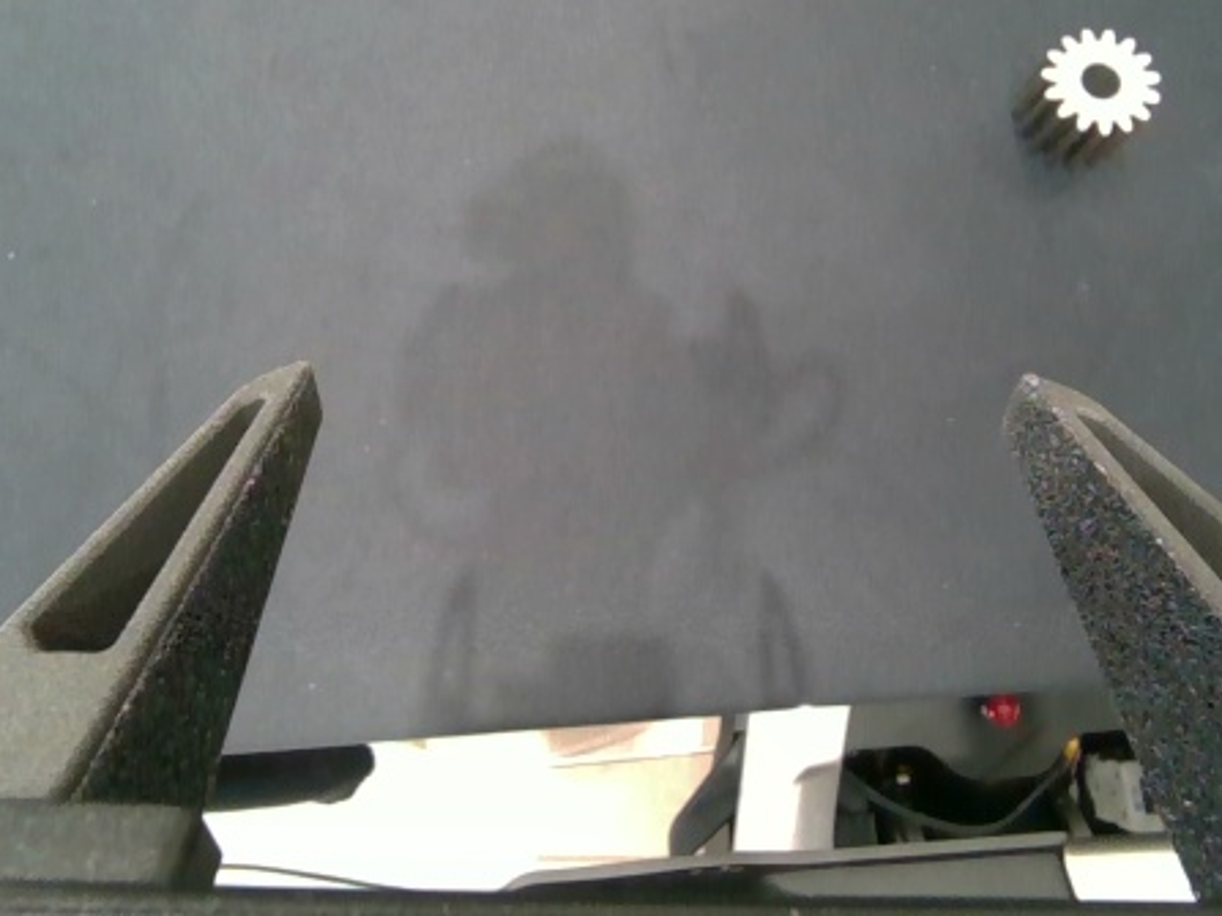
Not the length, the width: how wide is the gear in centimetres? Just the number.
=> 3.7
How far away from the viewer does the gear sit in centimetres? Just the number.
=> 33.2
